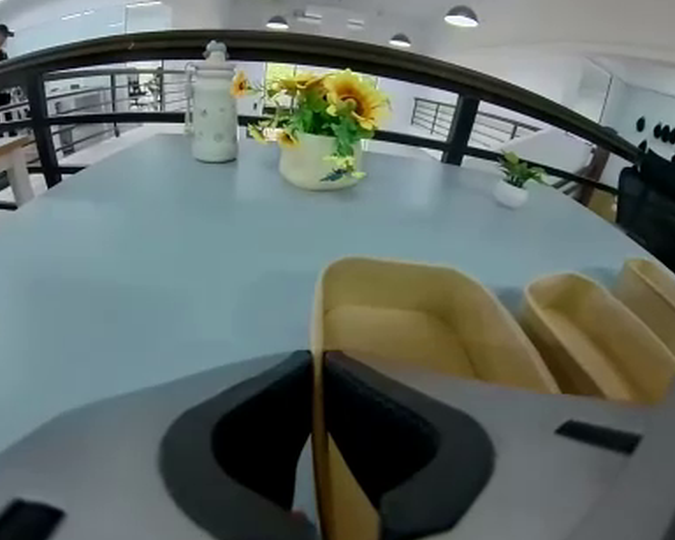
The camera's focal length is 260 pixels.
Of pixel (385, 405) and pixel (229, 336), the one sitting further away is pixel (229, 336).
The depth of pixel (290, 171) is 14 inches.
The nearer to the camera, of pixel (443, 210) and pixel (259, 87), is pixel (259, 87).
